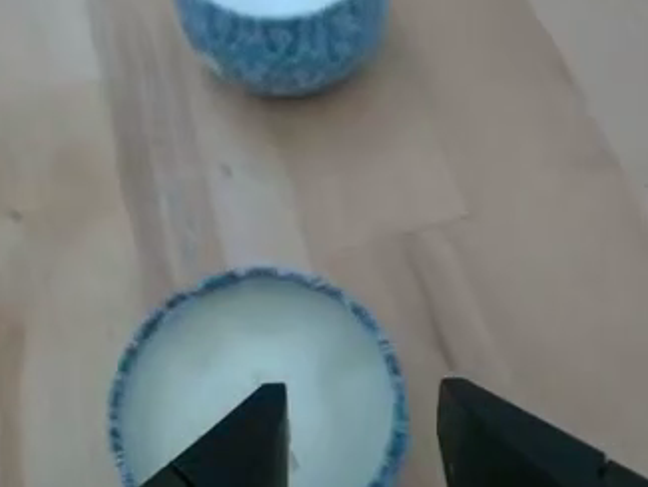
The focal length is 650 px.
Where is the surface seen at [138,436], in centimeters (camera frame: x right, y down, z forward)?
(-3.7, 3.9, 12.6)

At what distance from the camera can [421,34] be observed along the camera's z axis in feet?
0.701

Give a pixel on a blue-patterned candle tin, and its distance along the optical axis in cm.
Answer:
(337,396), 13.2 cm

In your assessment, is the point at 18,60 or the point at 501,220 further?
the point at 18,60

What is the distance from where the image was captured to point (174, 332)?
135mm

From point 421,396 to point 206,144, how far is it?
0.097m

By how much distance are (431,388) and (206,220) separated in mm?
78

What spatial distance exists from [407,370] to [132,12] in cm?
15.0

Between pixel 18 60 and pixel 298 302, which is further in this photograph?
pixel 18 60

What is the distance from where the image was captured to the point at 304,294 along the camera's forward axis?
5.51 inches

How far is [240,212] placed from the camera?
0.185 metres

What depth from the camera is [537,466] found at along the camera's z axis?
0.235ft

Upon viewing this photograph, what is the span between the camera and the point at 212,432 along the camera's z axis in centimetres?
8.2

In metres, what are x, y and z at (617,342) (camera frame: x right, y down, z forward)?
(0.075, 0.026, 0.167)

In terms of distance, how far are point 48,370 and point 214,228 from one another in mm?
59

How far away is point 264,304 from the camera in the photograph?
5.47 inches

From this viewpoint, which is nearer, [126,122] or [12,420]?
[12,420]

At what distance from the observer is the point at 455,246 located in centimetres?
18.0
